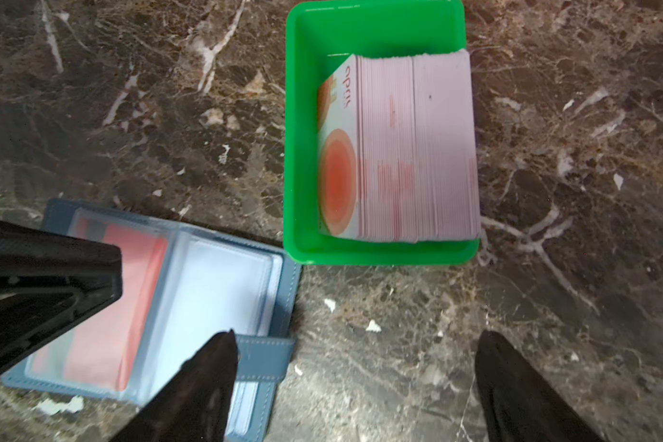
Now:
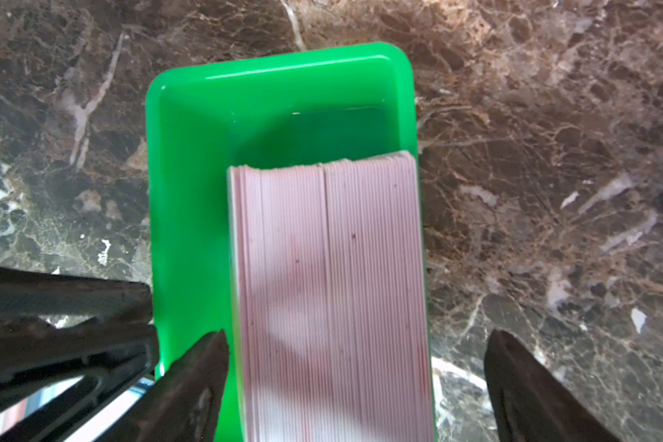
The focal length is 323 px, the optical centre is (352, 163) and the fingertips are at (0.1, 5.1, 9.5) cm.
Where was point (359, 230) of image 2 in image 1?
[433, 94]
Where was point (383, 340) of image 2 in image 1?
[448, 160]
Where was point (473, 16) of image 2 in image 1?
out of view
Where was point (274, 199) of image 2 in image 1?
[380, 75]
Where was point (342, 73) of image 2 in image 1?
[417, 12]
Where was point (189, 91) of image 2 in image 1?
[314, 19]
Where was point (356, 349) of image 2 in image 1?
[430, 165]
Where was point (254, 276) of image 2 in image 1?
[366, 121]
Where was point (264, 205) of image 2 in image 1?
[373, 79]
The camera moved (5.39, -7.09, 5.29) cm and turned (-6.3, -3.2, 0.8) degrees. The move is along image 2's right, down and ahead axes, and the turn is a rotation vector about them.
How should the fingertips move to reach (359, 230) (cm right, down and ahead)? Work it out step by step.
Match in image 1: (433, 94)
Lens distortion: small
Corrected for the turn = (433, 94) rotated by (6.3, 3.2, -0.8) degrees = (454, 53)
Disparity in y = 53 - 230 = -177 px
Pixels from centre = 53 - 163 = -110 px
Depth = (focal length * move down - pixels from centre * move ahead) / disparity = (323 * (-7.09) - (-110) * 5.29) / (-177) = (-2290.07 - (-581.9)) / (-177) = -1708.17 / (-177) = 9.7 cm
Right of the camera = (x - centre x) * depth / focal length = (359 - 352) * 9.7 / 323 = 0.2 cm
Down from the camera = (y - centre y) * depth / focal length = (230 - 163) * 9.7 / 323 = 2.0 cm
From the fingertips = (right, down, depth) - fingertips = (0.2, 2.0, 9.7) - (0.1, 5.1, 9.5) = (0.1, -3.1, 0.2) cm
Between the fingers? no
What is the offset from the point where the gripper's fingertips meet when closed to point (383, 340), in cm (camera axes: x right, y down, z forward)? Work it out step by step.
Match in image 1: (448, 160)
Lens distortion: small
Corrected for the turn = (448, 160) rotated by (6.3, 3.2, -0.8) degrees = (468, 122)
Disparity in y = 122 - 340 = -218 px
Pixels from centre = 122 - 163 = -41 px
Depth = (focal length * move down - pixels from centre * move ahead) / disparity = (323 * (-7.09) - (-41) * 5.29) / (-218) = (-2290.07 - (-216.89)) / (-218) = -2073.18 / (-218) = 9.5 cm
Right of the camera ≈ 0.9 cm
Down from the camera ≈ 4.9 cm
From the fingertips = (right, down, depth) - fingertips = (0.9, 4.9, 9.5) - (0.1, 5.1, 9.5) = (0.8, -0.2, 0.0) cm
Between the fingers? yes
